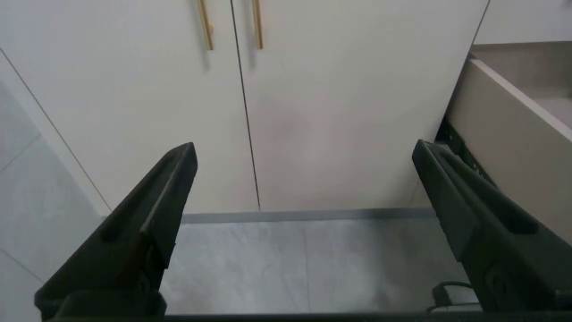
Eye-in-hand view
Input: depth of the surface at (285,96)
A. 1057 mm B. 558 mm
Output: B. 558 mm
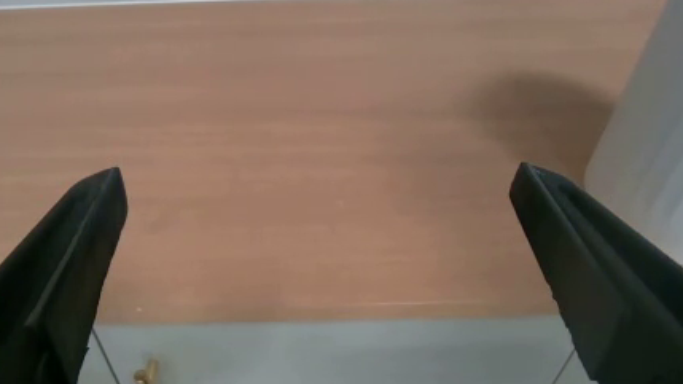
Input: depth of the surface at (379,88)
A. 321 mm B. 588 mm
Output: B. 588 mm
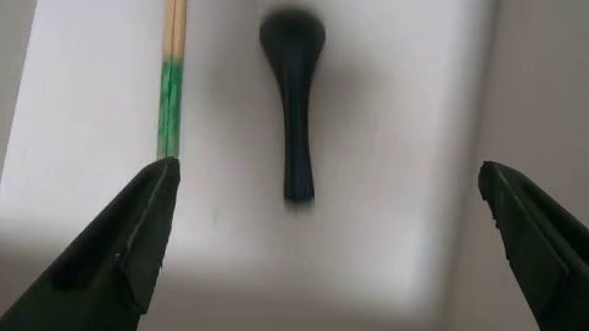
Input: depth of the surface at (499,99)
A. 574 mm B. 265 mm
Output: B. 265 mm
